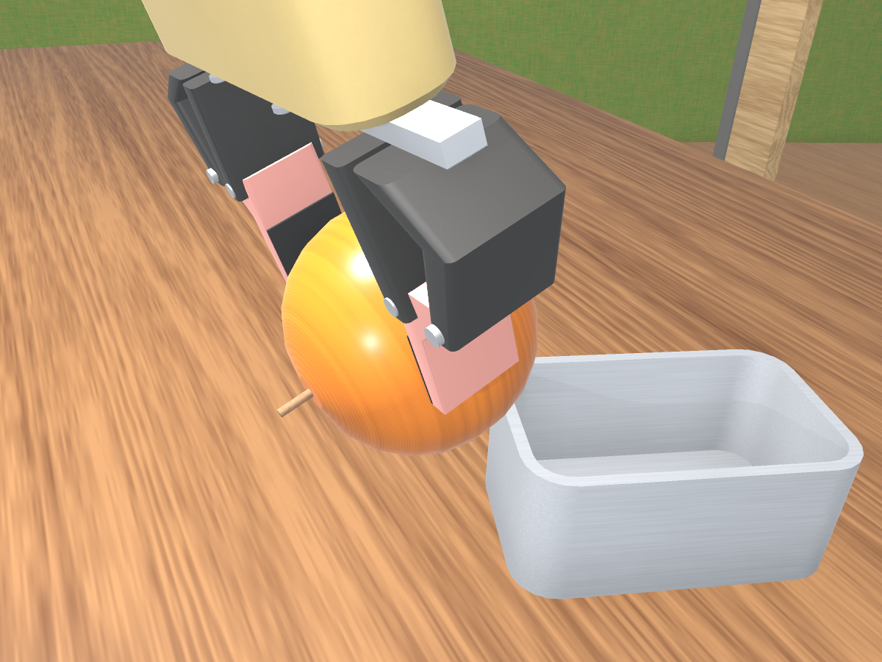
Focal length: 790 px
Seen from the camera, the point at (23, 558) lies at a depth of 0.345 m.
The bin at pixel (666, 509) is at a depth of 0.317 m.
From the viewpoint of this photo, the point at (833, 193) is 2.798 m away.
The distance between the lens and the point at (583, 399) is 0.394 m.
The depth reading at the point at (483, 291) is 0.142 m.
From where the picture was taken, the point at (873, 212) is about 2.645 m away.
